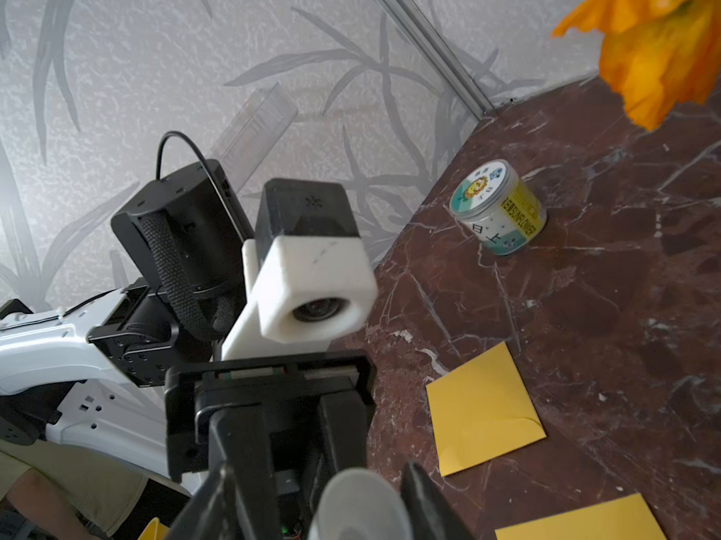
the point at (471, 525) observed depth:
32 cm
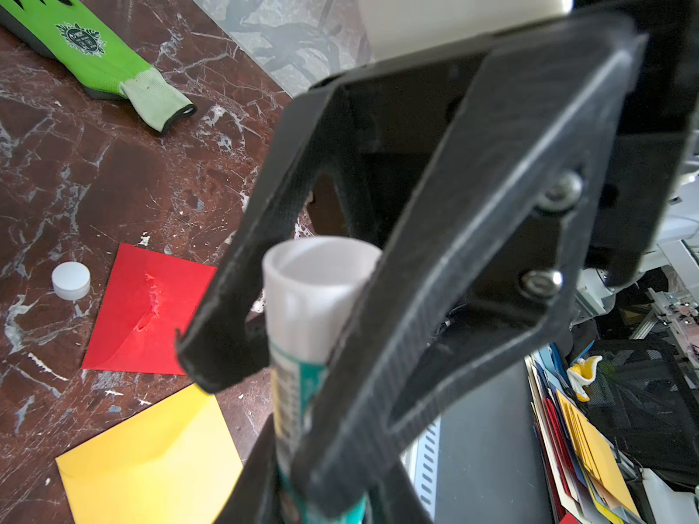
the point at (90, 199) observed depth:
27 cm
